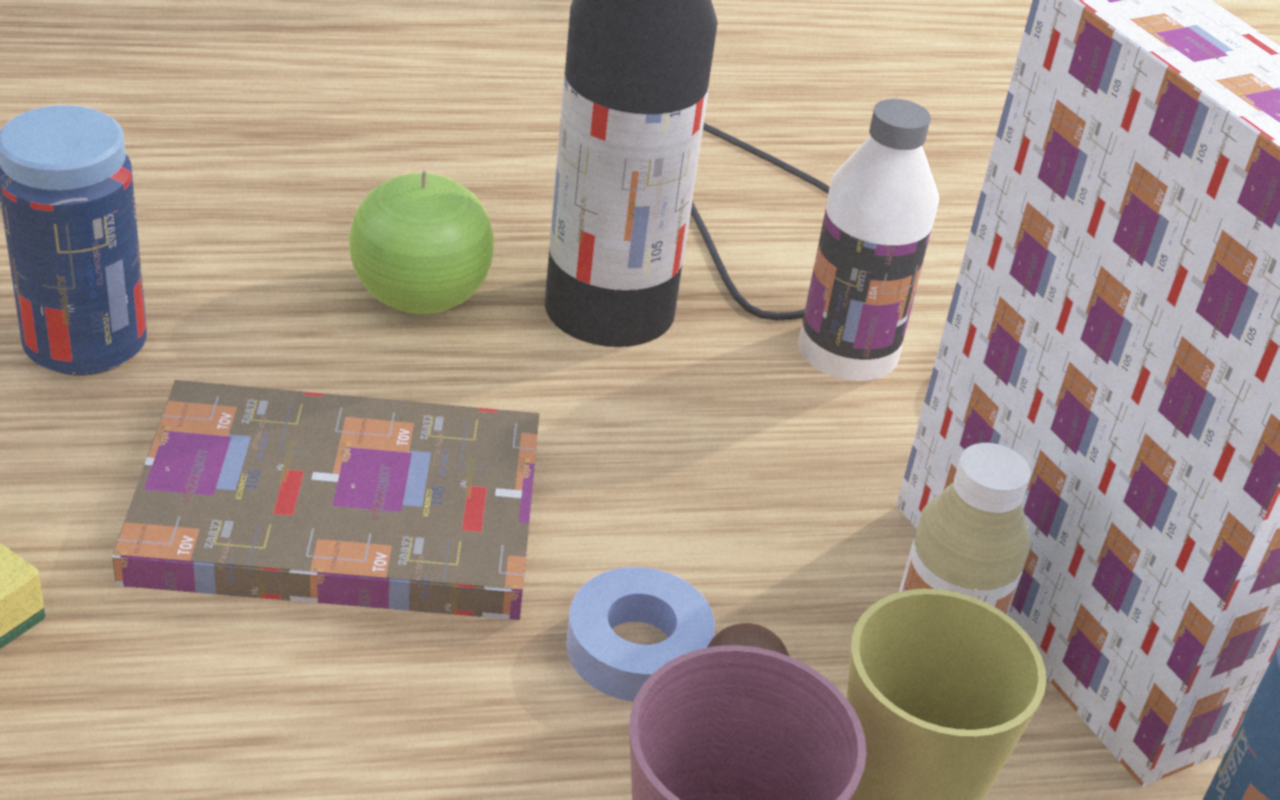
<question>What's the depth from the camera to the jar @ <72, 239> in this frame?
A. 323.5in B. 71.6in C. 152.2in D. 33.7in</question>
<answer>D</answer>
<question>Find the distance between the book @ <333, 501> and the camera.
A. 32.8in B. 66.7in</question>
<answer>A</answer>
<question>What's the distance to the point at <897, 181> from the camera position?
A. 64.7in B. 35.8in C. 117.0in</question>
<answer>B</answer>
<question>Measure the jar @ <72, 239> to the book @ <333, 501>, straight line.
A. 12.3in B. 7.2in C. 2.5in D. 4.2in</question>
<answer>B</answer>
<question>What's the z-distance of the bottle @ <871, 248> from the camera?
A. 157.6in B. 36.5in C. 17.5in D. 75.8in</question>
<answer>B</answer>
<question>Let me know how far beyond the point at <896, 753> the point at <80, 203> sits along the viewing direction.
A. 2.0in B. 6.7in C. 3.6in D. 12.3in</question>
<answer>B</answer>
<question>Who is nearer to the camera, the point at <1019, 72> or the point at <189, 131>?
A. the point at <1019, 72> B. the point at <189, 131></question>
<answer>A</answer>
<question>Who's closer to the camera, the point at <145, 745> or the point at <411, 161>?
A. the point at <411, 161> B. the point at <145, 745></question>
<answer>B</answer>
